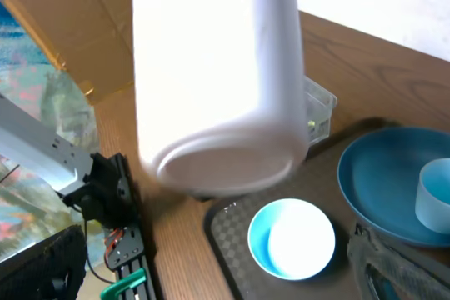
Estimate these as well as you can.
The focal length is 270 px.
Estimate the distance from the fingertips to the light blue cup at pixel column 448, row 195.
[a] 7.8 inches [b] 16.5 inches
[b] 16.5 inches
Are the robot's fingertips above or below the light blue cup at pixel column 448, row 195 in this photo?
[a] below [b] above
[a] below
